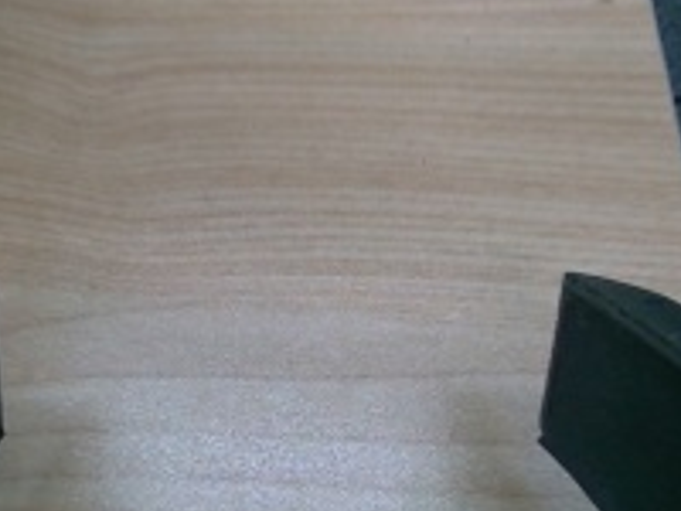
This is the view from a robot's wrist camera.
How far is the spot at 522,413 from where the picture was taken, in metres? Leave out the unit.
0.125
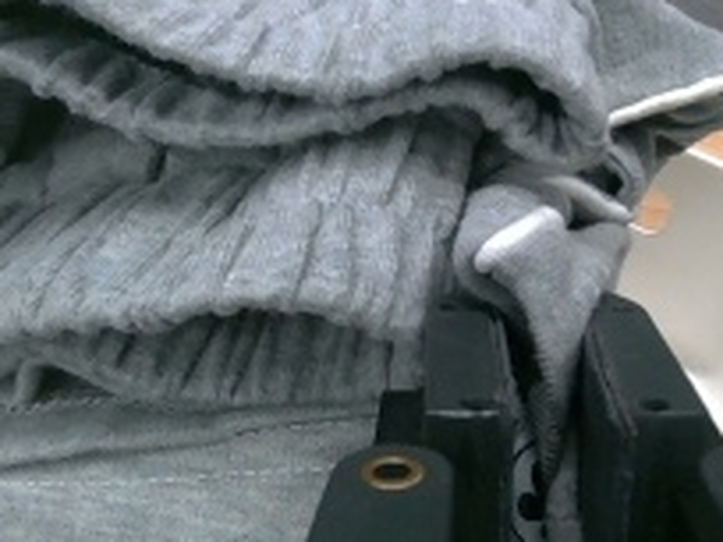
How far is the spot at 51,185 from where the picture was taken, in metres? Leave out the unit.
0.157
